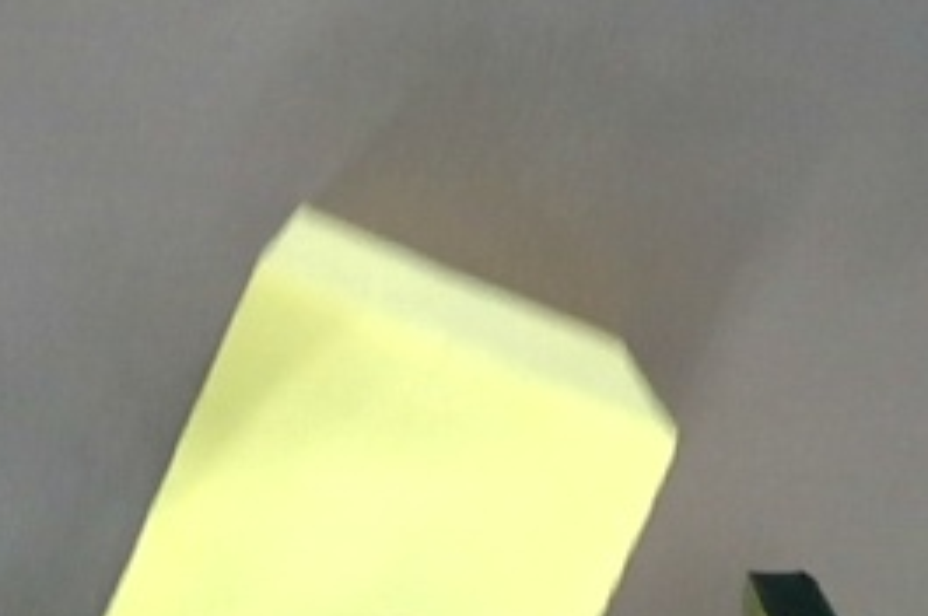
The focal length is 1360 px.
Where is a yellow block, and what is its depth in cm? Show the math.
Position in the image: (421, 456)
Edge pixels: (187, 434), (599, 610)
Size in the image = √((599 - 187)² + (610 - 434)²) = 448 px
True size ≈ 6.1 cm
Distance = focal length · true size / size in the image = 1360 · 6.1 / 448 = 18.5 cm
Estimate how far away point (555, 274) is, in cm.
24.1
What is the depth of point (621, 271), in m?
0.241
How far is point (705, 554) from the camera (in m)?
0.243
